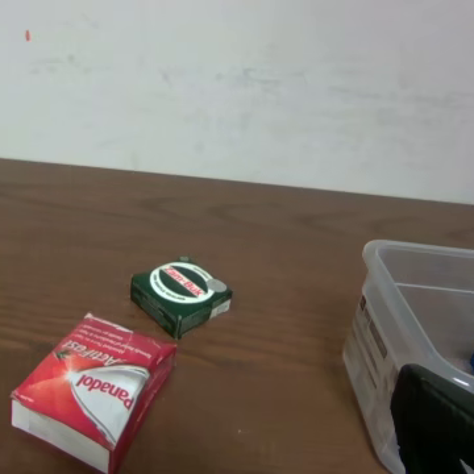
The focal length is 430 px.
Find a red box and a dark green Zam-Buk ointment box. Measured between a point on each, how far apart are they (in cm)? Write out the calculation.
Red box: at (84, 396), depth ≈ 24.6 cm
Dark green Zam-Buk ointment box: at (181, 295), depth ≈ 34.7 cm
Gap in the image plane ≈ 7.2 cm
Depth gap = 34.7 - 24.6 = 10.1 cm
Straight-line distance = √(gap in the image plane² + depth gap²) = √(7.2² + 10.1²) = 12.4 cm
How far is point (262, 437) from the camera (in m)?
0.275
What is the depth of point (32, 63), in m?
0.547
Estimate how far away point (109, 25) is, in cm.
52.2
